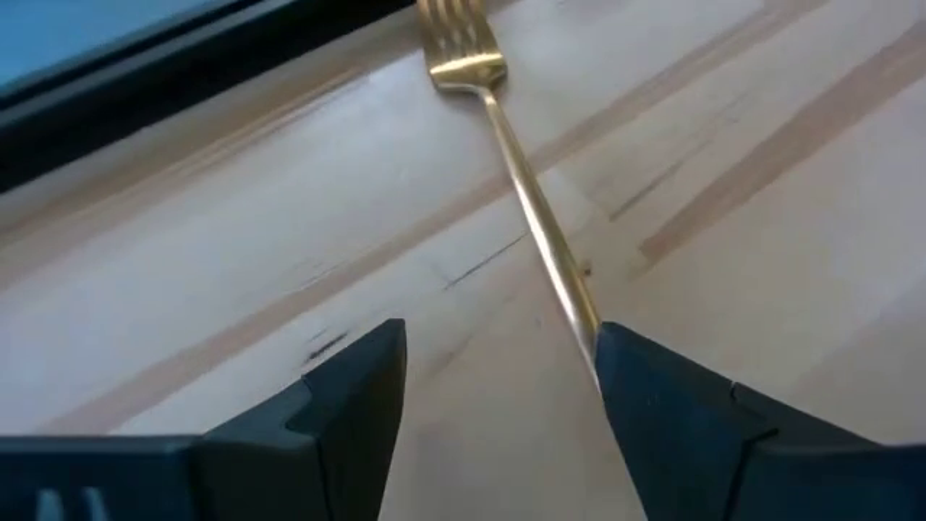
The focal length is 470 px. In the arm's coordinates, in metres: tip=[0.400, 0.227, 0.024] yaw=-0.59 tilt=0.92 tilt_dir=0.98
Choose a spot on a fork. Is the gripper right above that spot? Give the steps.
Fork: pixel (468, 67)
Going straight down, the gripper lands at: (507, 359)
Gap right in the image ≈ -0.009 m
Gap up in the image ≈ 0.098 m
Image right, in the arm's axes = (cos(yaw), sin(yaw)) = (cos(-0.59), sin(-0.59)) = (0.831, -0.556)
Image up, in the arm's axes = (-sin(yaw), cos(yaw)) = (0.556, 0.831)
Move = gap right * image right + gap up * image up = -0.009 * (0.831, -0.556) + 0.098 * (0.556, 0.831) = (0.047, 0.086) m
New position = tip + move = (0.400, 0.227) + (0.047, 0.086) = (0.447, 0.313) m
Length of the move = sqrt(0.047^2 + 0.086^2) = 0.098 m
Lined up (within 0.02 m)? 0.098 >= 0.02, so no
